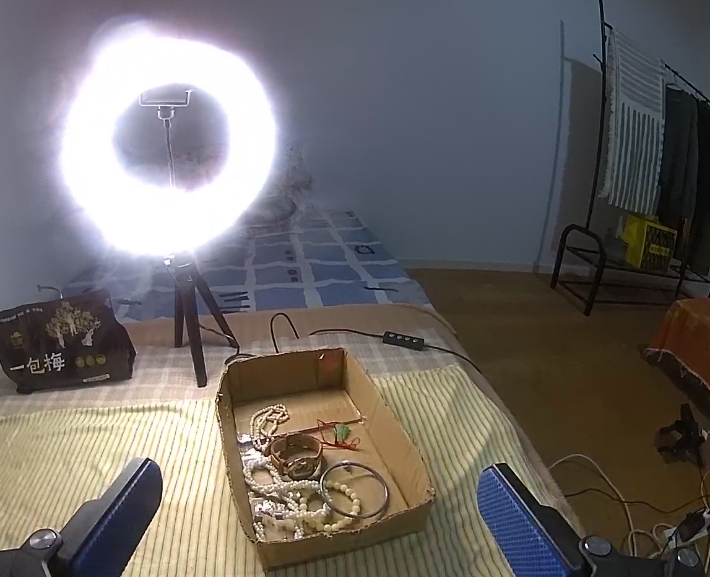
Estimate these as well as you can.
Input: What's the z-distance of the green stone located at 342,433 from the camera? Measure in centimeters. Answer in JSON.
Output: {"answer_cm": 42.6}
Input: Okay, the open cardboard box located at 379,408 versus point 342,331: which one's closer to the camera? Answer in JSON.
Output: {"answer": "open cardboard box located at 379,408"}
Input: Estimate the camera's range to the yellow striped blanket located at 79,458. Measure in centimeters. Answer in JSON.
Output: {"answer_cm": 34.6}
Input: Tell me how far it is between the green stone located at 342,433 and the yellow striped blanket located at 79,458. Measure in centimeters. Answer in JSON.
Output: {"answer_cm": 33.8}
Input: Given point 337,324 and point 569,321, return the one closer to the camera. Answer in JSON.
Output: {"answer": "point 337,324"}
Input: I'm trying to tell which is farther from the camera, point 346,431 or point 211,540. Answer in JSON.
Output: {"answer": "point 346,431"}
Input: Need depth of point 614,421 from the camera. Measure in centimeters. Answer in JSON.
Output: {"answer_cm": 94.3}
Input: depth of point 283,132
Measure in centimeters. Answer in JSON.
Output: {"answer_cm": 162.1}
